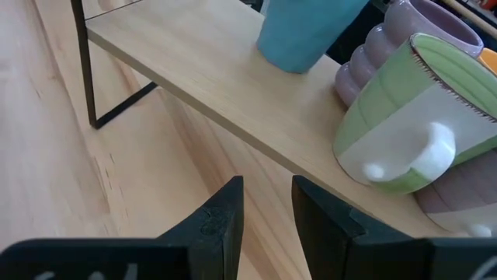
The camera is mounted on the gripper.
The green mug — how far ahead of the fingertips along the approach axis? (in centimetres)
5.0
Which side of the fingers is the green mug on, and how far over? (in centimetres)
right by 9.3
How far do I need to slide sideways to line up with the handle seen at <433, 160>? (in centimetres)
right by 9.0
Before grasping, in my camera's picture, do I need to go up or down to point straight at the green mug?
up
